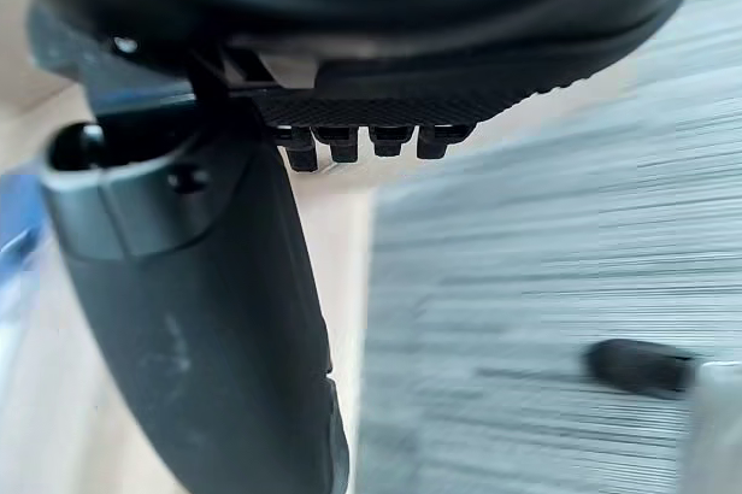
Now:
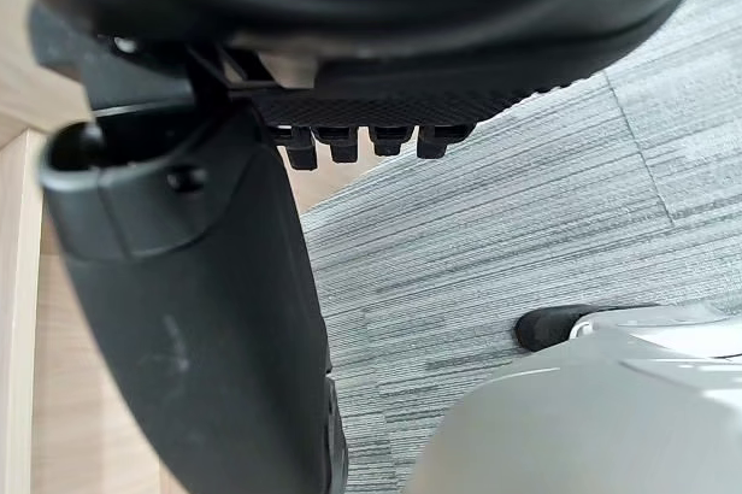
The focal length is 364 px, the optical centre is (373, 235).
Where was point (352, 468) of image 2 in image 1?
[377, 454]
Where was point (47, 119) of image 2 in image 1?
hidden
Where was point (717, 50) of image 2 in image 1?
out of view
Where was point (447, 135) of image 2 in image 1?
on the gripper
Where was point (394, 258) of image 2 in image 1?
[463, 252]
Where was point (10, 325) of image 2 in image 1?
hidden
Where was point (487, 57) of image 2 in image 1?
on the gripper
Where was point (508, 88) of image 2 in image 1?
on the gripper
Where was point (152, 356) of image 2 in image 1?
on the gripper
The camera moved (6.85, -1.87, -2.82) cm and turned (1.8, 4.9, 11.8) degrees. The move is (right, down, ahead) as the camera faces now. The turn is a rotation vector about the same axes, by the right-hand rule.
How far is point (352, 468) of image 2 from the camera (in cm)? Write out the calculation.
Match in image 1: (377, 454)
Lens distortion: small
Corrected for the turn = (377, 454) rotated by (-1.8, -4.9, -11.8) degrees = (393, 467)
Shift in x = 393 - 352 = 41 px
Pixels from centre = 393 - 373 = 20 px
Depth = (focal length * move right - pixels from centre * move ahead) / shift = (364 * 6.85 - 20 * (-2.82)) / 41 = (2493.4 - (-56.4)) / 41 = 2549.8 / 41 = 62.2 cm
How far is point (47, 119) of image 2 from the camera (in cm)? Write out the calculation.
Match in image 1: hidden, so can't triangulate
Depth by eye ≈ 36.9 cm
